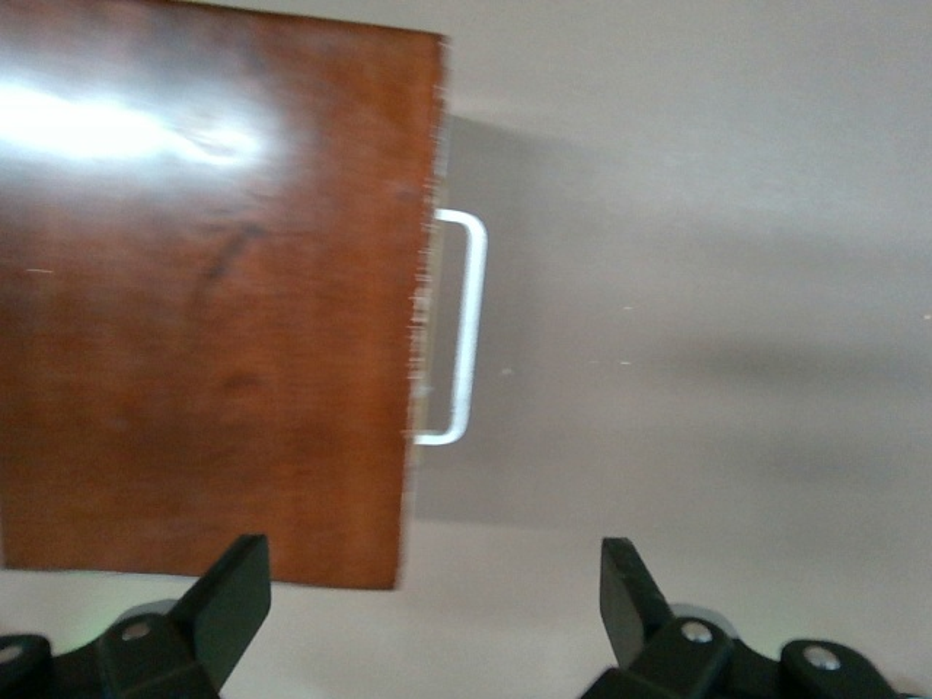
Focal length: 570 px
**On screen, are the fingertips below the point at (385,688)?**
No.

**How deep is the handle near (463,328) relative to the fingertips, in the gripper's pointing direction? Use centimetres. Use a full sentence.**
The forward offset of the handle near (463,328) from the gripper's fingertips along the approach axis is 39.2 centimetres.

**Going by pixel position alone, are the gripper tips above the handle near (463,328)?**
No.

